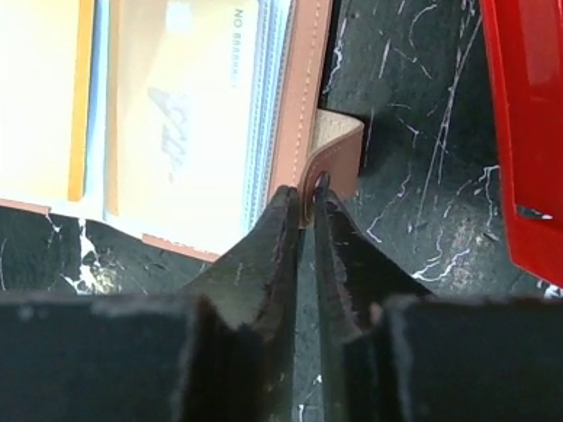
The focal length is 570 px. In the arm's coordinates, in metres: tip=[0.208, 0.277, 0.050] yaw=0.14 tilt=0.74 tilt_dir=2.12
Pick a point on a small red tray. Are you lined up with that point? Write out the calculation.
Small red tray: at (541, 68)
Going straight down, the gripper lands at: (308, 206)
Gap right in the picture ≈ 0.055 m
Gap up in the picture ≈ 0.037 m
Picture right, in the arm's axes = (cos(yaw), sin(yaw)) = (cos(0.14), sin(0.14)) = (0.990, 0.140)
Picture up, in the arm's axes = (-sin(yaw), cos(yaw)) = (-0.140, 0.990)
Move = gap right × picture right + gap up × picture up = 0.055 × (0.990, 0.140) + 0.037 × (-0.140, 0.990) = (0.049, 0.044) m
Goal = tip + move = (0.208, 0.277) + (0.049, 0.044) = (0.257, 0.321) m
Distance to move = √(0.049² + 0.044²) = 0.066 m
Lined up (within 0.02 m)? 0.066 ≥ 0.02, so no
